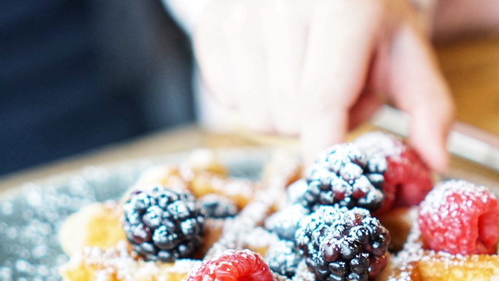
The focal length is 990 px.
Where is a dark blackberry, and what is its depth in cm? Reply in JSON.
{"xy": [344, 245], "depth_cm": 24.2}
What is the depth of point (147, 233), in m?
0.260
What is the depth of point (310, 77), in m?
0.306
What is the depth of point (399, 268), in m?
0.264
